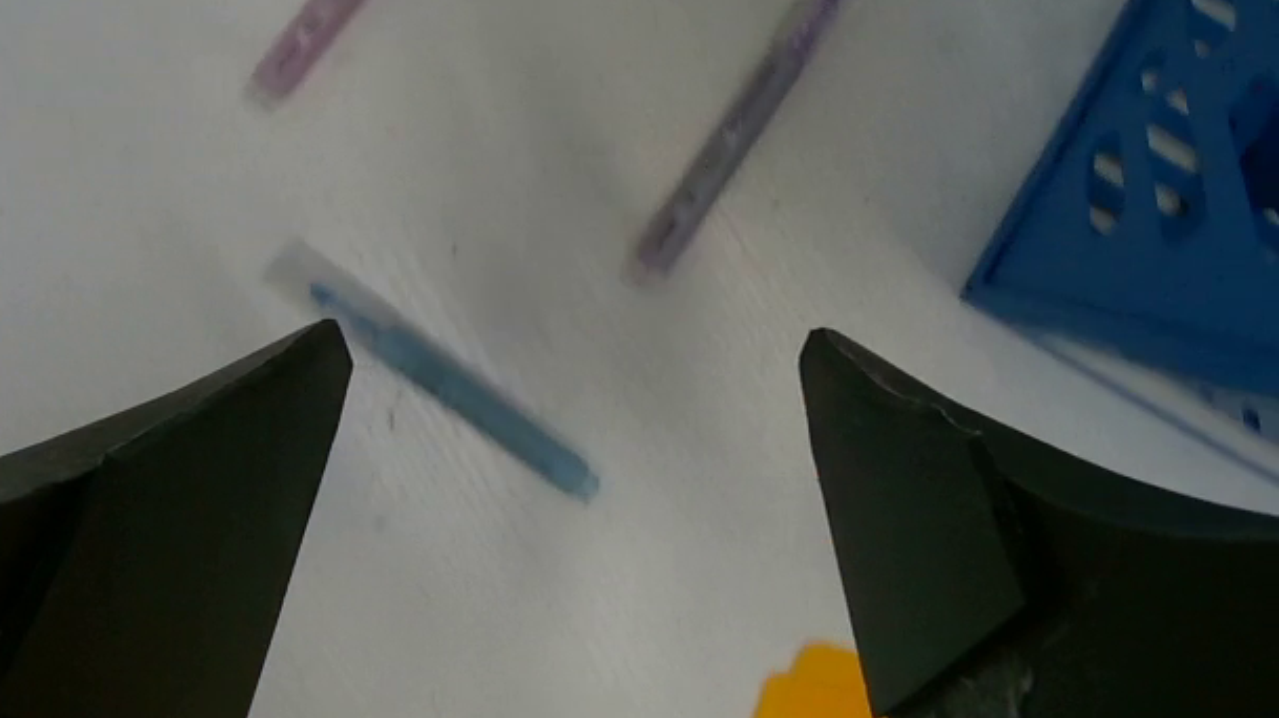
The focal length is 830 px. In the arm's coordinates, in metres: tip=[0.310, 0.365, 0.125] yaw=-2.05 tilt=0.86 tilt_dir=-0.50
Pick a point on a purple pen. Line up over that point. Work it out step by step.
Purple pen: pixel (675, 225)
Spot straight below the gripper: (579, 298)
Offset right in the image ≈ 0.029 m
Offset up in the image ≈ 0.023 m
Image right, in the arm's axes = (cos(yaw), sin(yaw)) = (cos(-2.05), sin(-2.05)) = (-0.461, -0.887)
Image up, in the arm's axes = (-sin(yaw), cos(yaw)) = (0.887, -0.461)
Move = offset right × image right + offset up × image up = 0.029 × (-0.461, -0.887) + 0.023 × (0.887, -0.461) = (0.007, -0.036) m
New position = tip + move = (0.310, 0.365) + (0.007, -0.036) = (0.317, 0.329) m
Length of the move = √(0.007² + (-0.036)²) = 0.037 m
Lined up to begin with (within 0.02 m)? 0.037 ≥ 0.02, so no
